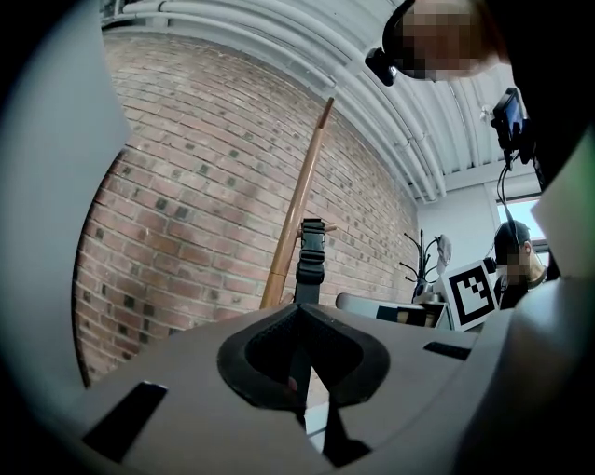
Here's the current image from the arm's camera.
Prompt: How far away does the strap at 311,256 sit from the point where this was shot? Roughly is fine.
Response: 0.23 m

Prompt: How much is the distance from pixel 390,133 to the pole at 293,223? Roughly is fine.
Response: 1.53 m

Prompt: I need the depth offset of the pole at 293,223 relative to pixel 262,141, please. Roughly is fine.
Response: -0.30 m

